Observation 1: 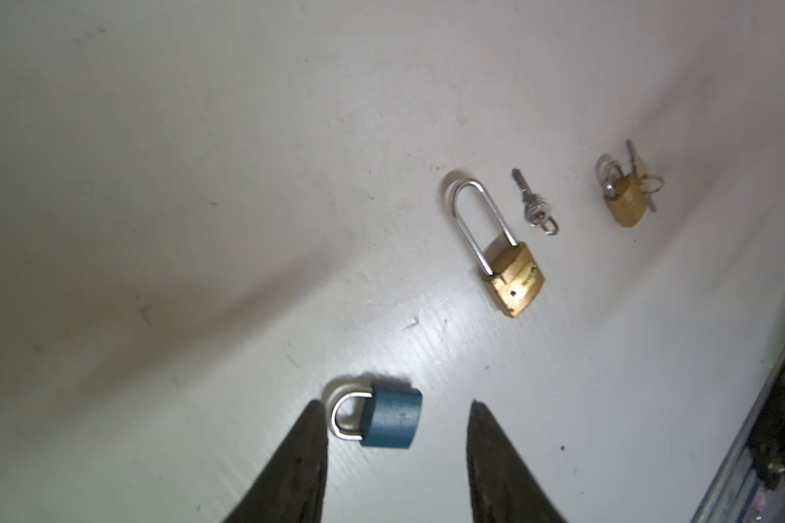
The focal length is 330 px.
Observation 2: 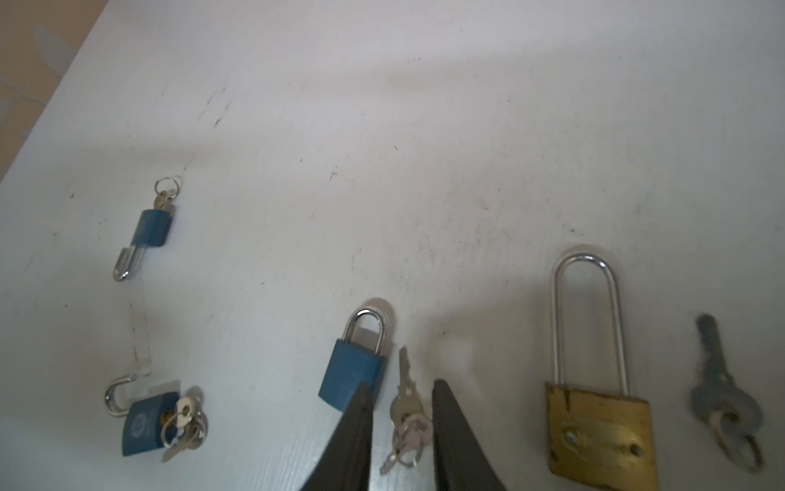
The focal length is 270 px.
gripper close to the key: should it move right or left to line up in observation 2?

right

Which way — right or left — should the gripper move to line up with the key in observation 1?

right

